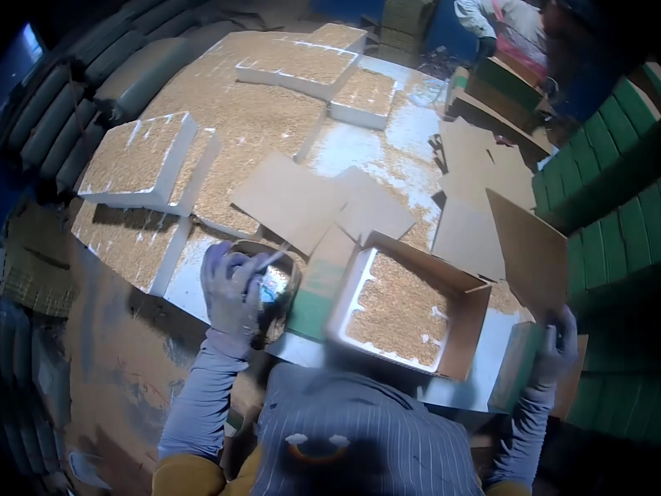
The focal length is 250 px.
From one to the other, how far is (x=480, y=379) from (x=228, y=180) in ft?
2.86

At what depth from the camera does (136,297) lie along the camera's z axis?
1279 millimetres

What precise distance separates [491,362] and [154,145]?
1.05 m

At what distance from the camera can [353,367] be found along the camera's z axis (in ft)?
1.66

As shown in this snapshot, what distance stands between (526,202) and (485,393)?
2.159ft

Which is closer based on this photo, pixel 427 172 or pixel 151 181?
pixel 151 181

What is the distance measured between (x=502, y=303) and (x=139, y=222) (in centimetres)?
108.6

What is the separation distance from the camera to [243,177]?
61.2 cm

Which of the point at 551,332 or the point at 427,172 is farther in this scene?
the point at 427,172

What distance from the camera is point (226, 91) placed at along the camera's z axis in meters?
0.72

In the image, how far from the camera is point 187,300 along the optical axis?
58.8cm

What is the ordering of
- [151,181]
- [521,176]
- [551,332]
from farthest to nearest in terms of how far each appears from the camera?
[521,176] > [151,181] > [551,332]

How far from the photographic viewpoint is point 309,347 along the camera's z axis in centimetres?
55.8

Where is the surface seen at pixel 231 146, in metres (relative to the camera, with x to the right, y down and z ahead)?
(-0.286, -0.292, 0.648)

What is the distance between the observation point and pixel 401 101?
0.82 meters

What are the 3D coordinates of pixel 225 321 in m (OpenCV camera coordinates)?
(-0.137, 0.094, 0.299)

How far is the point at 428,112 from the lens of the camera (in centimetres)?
81.6

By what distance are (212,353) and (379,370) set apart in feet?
1.21

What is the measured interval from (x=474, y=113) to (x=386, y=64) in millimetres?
483

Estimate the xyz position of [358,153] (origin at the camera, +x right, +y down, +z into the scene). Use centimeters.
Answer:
(8.5, -29.0, 73.5)

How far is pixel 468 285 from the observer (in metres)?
0.50

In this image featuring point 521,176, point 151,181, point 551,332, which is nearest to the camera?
point 551,332
